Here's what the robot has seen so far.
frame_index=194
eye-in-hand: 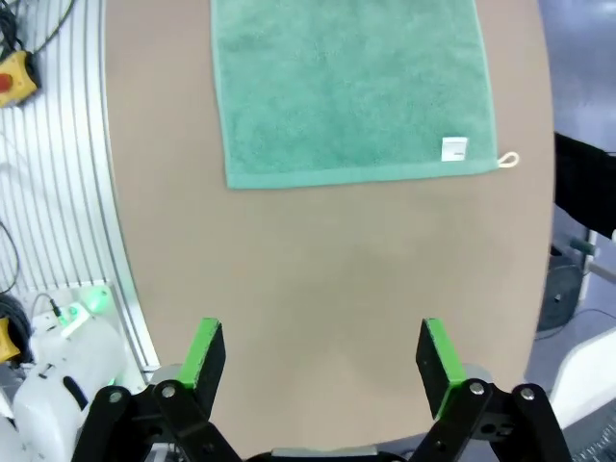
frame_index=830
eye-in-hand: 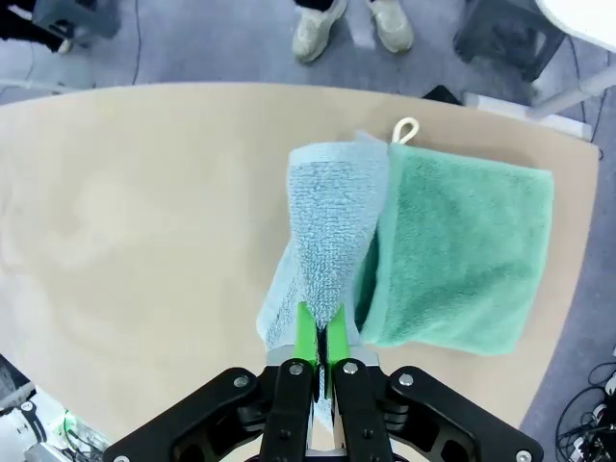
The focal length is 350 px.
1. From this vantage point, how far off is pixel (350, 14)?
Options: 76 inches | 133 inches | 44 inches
44 inches
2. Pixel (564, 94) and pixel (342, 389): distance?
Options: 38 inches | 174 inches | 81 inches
38 inches
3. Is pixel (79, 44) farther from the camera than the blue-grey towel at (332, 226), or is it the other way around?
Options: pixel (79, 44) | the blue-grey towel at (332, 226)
pixel (79, 44)
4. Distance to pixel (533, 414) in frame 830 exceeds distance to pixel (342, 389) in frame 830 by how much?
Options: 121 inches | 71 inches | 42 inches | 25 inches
42 inches
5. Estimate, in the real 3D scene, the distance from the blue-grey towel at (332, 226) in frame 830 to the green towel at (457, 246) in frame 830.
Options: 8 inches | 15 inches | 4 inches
8 inches
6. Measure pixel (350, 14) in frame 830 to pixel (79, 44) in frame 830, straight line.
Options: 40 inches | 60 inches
60 inches
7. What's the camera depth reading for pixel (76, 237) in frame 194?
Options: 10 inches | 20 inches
20 inches
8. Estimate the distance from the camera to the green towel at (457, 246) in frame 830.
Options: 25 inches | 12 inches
12 inches
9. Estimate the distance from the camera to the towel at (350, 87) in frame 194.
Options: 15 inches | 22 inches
15 inches
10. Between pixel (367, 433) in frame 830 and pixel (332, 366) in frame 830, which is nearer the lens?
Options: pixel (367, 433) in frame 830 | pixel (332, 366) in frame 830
pixel (367, 433) in frame 830
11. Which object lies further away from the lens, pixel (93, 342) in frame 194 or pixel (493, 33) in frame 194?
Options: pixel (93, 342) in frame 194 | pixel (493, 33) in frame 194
pixel (93, 342) in frame 194
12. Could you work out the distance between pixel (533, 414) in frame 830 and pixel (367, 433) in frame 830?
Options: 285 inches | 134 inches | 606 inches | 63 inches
63 inches
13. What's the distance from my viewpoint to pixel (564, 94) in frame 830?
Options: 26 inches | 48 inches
26 inches
